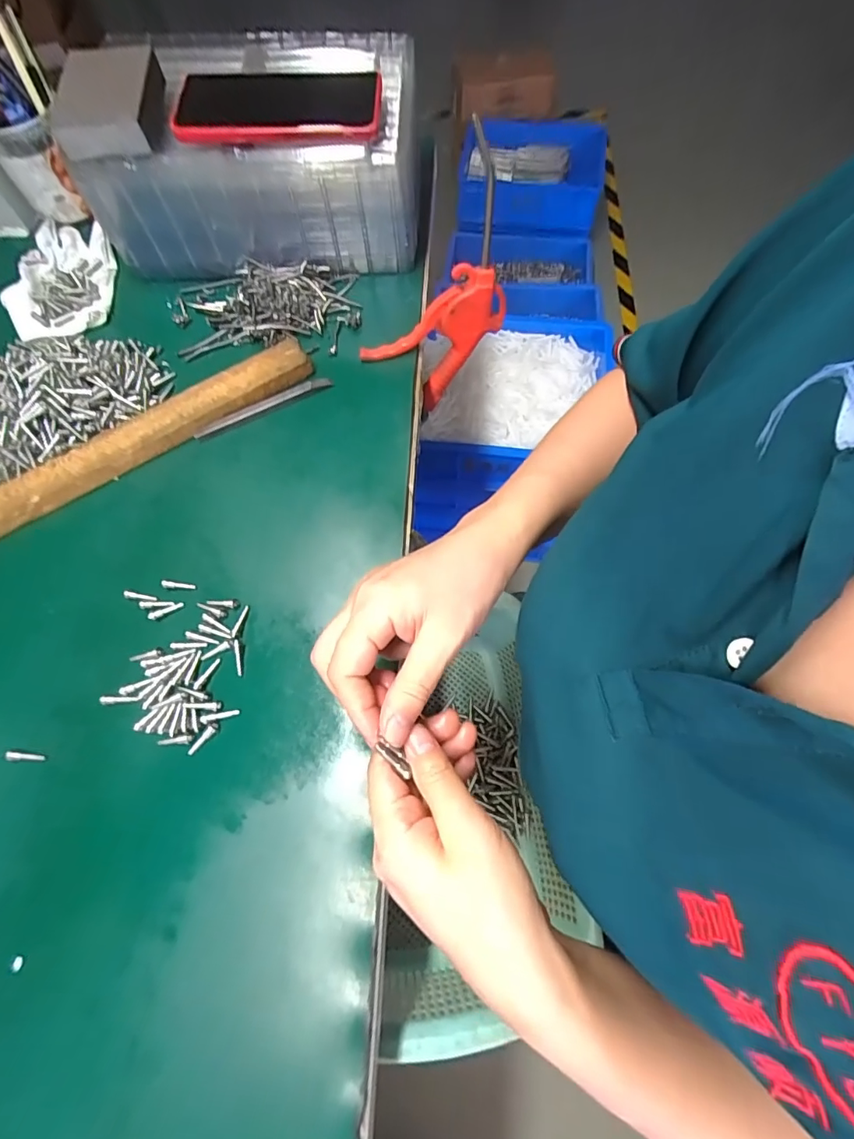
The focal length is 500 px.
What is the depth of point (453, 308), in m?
0.39
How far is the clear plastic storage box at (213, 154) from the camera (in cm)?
45.7
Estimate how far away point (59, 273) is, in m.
0.47
